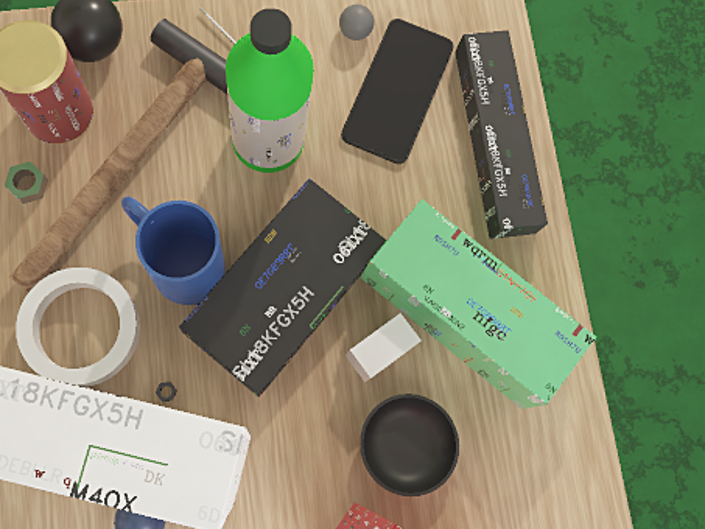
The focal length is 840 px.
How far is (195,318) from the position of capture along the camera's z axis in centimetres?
71.7

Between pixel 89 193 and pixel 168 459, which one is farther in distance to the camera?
pixel 89 193

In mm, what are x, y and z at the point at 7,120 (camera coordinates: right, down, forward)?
(-330, -138, 777)

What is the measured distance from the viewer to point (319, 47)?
827 millimetres

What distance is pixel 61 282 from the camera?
0.725 m

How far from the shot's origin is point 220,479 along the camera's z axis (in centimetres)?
45.5

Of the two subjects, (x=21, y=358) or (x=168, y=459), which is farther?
(x=21, y=358)

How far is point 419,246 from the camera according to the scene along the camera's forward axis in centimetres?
71.9

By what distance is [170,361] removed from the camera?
74.4 cm

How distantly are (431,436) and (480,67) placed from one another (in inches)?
13.64

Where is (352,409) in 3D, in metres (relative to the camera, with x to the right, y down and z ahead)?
(0.000, 0.130, 0.753)

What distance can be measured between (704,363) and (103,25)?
1.147 metres

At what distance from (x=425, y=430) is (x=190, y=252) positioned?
0.266 metres

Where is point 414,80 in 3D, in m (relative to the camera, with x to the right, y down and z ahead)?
(0.061, -0.181, 0.821)

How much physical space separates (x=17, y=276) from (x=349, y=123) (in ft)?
1.105

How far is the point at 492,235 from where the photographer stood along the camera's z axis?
2.594ft

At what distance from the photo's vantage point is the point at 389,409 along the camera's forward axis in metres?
0.746

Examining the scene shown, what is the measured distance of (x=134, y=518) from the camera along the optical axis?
0.672 m

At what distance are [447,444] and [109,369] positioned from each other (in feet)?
0.989

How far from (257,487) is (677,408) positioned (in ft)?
3.080
